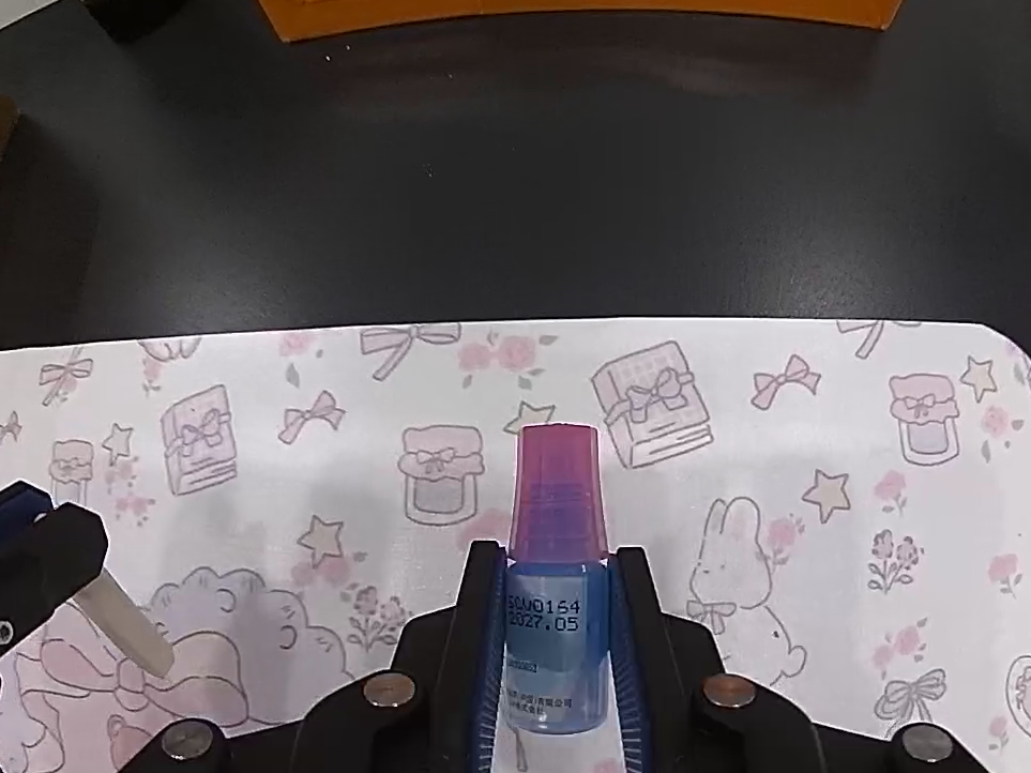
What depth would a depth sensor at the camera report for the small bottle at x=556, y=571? approx. 110 mm
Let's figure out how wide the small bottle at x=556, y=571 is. approx. 17 mm
